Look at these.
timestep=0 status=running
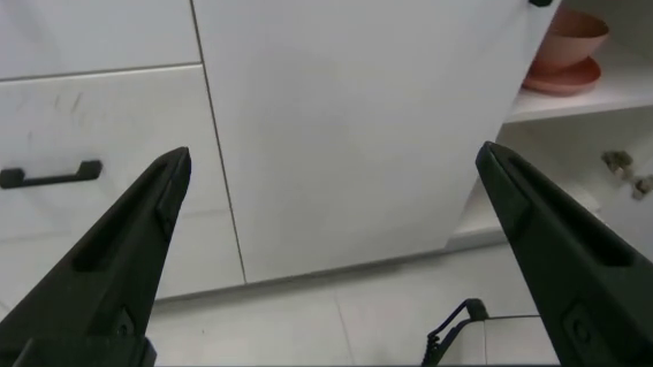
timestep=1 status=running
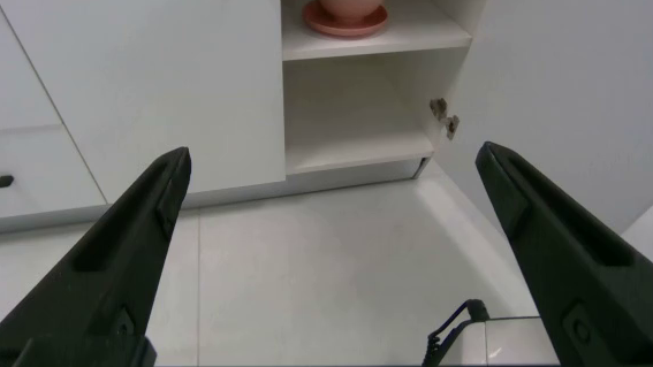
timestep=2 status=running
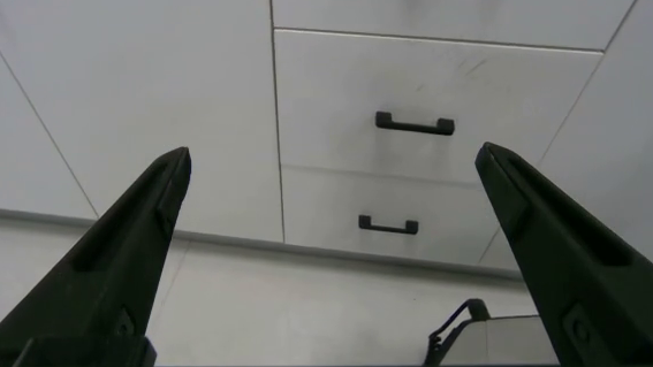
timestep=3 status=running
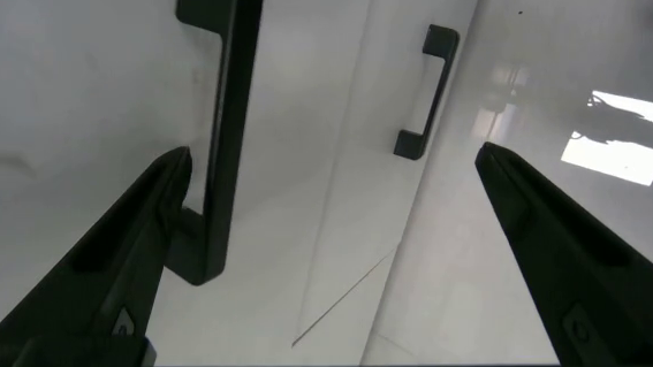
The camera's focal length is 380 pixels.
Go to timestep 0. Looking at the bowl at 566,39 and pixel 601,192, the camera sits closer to the bowl at 566,39.
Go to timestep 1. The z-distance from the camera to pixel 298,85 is 106.2 centimeters.
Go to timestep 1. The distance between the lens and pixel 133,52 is 57.4 centimeters.
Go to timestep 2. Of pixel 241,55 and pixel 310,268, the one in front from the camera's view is pixel 241,55.
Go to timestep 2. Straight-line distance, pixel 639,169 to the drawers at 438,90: 31.3 centimeters.
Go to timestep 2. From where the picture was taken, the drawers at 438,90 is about 47.4 centimeters away.
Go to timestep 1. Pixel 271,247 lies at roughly 84.9 centimeters from the camera.
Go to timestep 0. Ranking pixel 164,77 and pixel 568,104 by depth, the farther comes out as pixel 568,104.
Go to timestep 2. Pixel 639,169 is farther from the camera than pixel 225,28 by 8.8 centimeters.
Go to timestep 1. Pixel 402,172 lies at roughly 100.0 centimeters from the camera.
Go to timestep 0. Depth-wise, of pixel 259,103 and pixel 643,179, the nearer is pixel 259,103.
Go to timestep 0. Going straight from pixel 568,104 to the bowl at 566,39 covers 9.3 centimeters.
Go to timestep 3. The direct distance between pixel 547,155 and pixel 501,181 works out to 38.0 centimeters.
